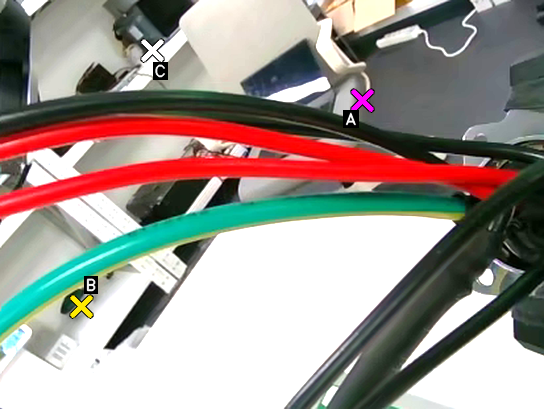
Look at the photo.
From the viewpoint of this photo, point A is 162 centimeters away.
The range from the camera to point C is 252 centimeters.
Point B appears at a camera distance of 278 centimeters.
